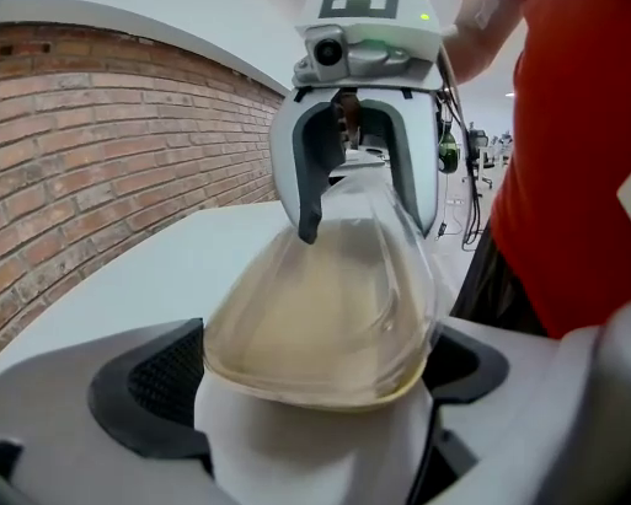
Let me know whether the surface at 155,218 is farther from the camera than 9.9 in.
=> yes
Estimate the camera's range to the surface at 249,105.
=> It's roughly 98.6 cm from the lens.
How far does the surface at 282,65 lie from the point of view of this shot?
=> Roughly 108.3 cm from the viewpoint.
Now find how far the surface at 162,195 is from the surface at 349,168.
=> That's roughly 113.7 cm.
